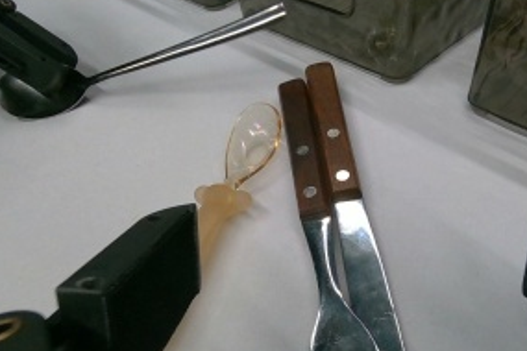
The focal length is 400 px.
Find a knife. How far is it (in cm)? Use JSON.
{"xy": [368, 298], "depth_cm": 14.3}
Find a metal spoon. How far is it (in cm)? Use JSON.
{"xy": [26, 104], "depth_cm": 24.0}
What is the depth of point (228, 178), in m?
0.189
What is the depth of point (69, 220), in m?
0.184
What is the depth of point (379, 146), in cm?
19.7
